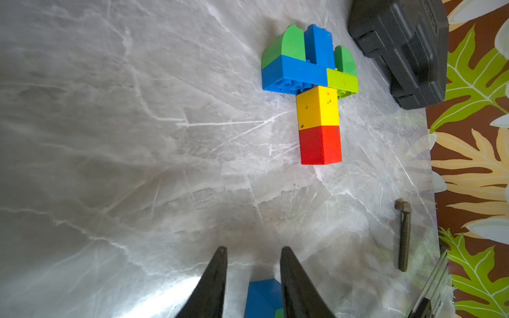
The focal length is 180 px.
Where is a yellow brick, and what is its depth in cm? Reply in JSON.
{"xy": [317, 102], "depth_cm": 18.6}
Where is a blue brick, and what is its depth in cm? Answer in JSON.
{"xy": [290, 75], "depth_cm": 16.3}
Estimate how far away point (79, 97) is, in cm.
10.9
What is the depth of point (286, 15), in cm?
20.7
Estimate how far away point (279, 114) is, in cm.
19.6
